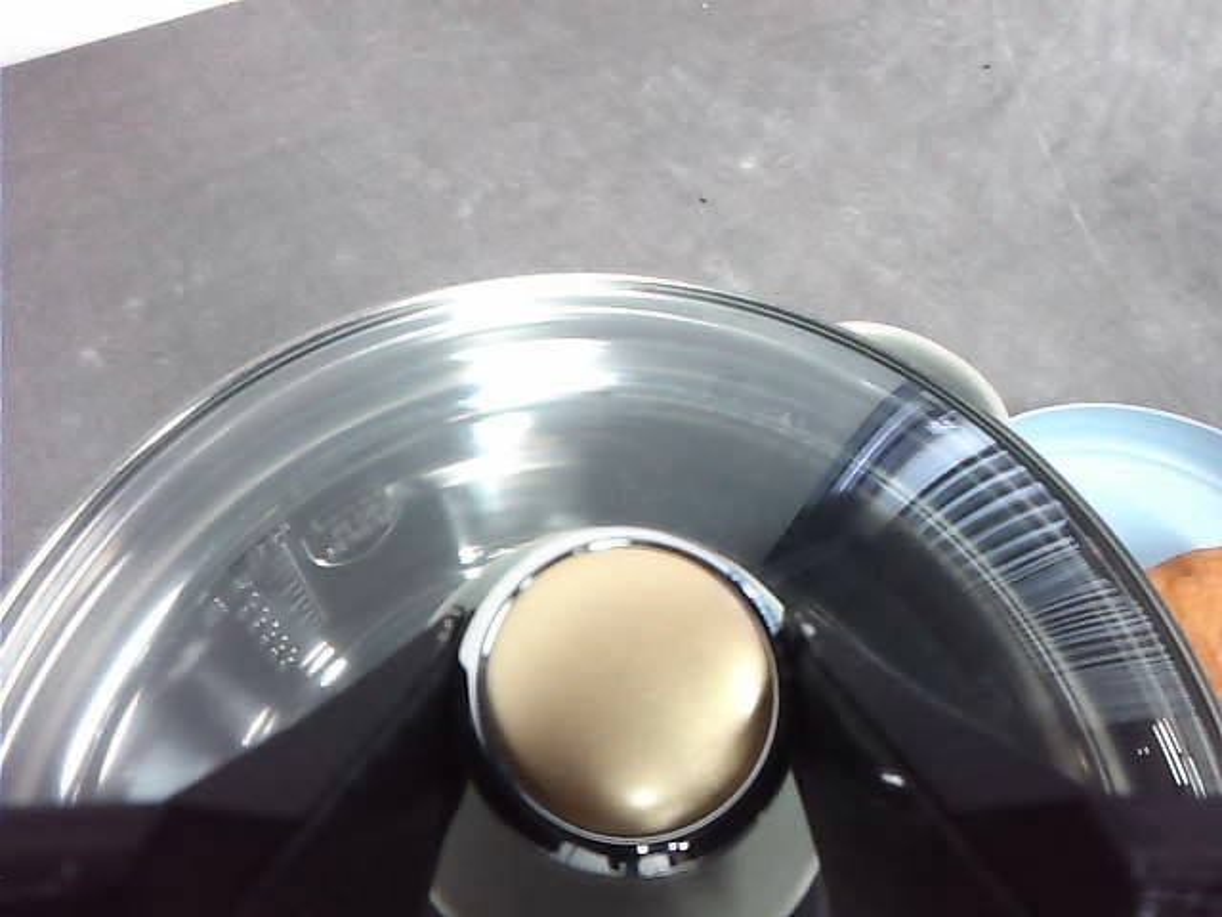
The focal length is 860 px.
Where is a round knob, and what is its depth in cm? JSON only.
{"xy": [631, 669], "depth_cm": 11.0}
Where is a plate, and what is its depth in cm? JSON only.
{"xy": [1142, 467], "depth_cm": 37.1}
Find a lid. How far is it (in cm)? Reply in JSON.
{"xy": [287, 535], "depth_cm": 17.8}
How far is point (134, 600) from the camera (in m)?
0.164
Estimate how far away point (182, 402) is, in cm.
36.6
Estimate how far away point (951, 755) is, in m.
0.086
